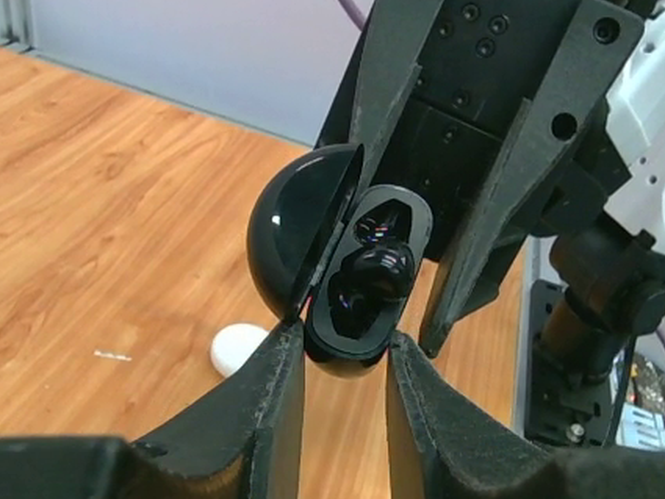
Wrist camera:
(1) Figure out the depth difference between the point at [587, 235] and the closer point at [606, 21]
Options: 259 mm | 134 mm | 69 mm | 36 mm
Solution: 259 mm
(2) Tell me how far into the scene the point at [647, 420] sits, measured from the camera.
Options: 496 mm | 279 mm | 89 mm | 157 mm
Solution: 496 mm
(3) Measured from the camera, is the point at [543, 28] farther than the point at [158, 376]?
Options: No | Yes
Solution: No
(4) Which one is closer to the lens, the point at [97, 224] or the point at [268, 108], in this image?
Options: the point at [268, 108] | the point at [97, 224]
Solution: the point at [97, 224]
